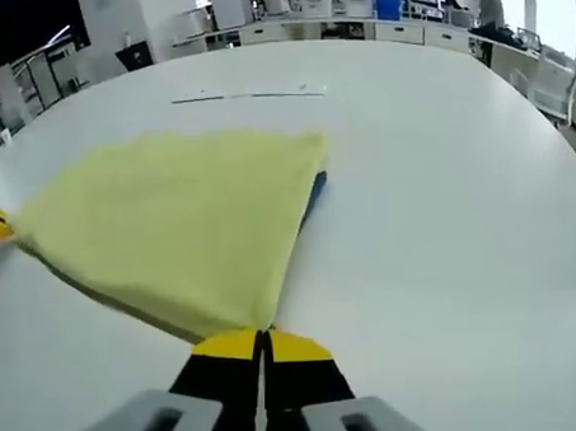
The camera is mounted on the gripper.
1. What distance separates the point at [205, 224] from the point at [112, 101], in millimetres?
741 millimetres
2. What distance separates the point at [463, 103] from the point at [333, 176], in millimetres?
296 millimetres
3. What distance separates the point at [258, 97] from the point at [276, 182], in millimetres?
257 millimetres
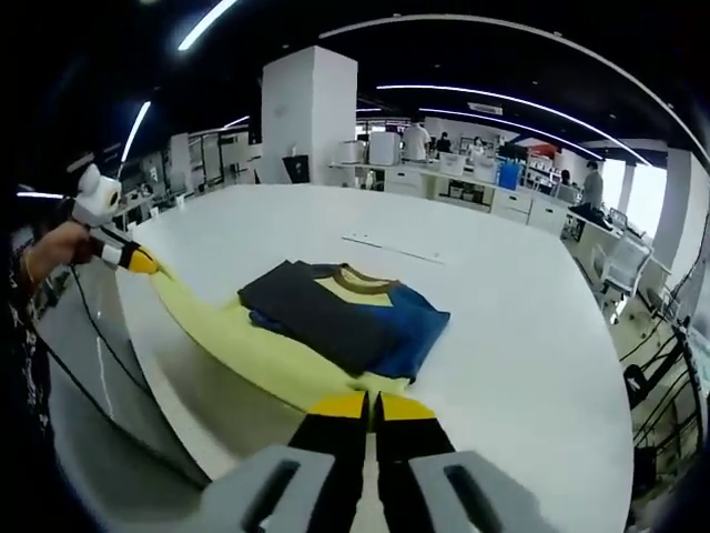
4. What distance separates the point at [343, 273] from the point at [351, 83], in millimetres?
3580 millimetres
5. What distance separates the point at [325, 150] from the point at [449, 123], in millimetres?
4652 millimetres
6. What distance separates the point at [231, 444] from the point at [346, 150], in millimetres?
2858 millimetres
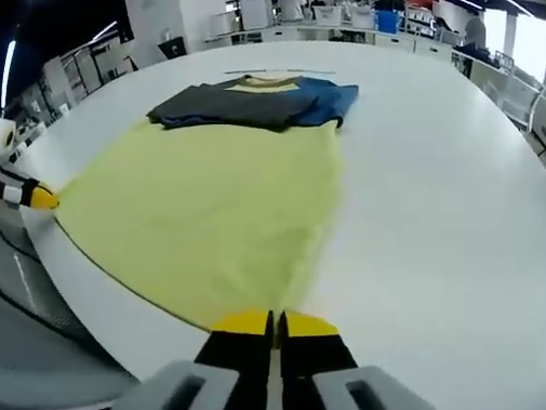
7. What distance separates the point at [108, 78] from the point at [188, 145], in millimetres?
6643 millimetres
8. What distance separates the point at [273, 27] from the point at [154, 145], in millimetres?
2362 millimetres
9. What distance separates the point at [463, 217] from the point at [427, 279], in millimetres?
77 millimetres
